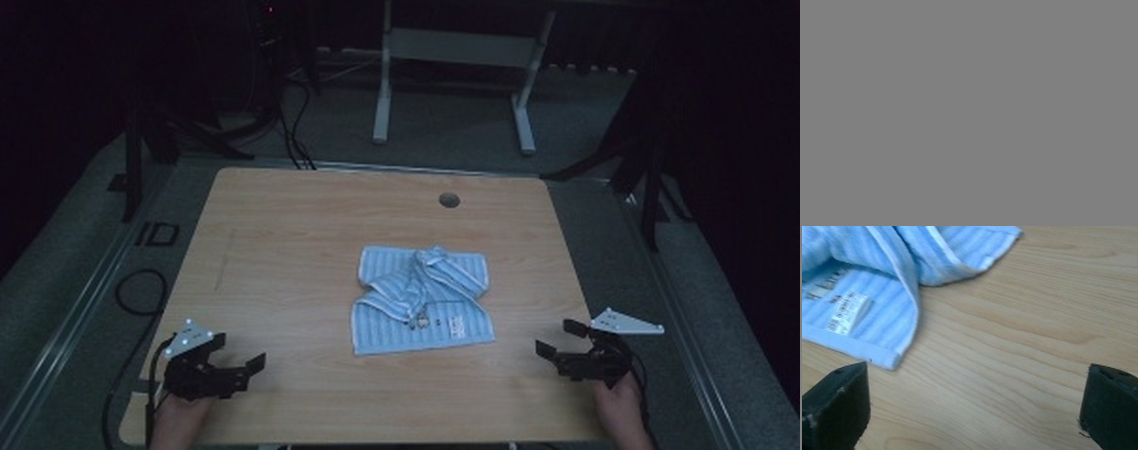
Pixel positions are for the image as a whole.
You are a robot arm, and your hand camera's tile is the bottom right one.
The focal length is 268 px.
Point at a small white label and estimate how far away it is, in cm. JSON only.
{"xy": [849, 312], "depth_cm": 21.9}
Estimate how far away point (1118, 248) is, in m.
0.225
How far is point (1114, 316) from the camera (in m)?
0.183
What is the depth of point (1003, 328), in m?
0.193
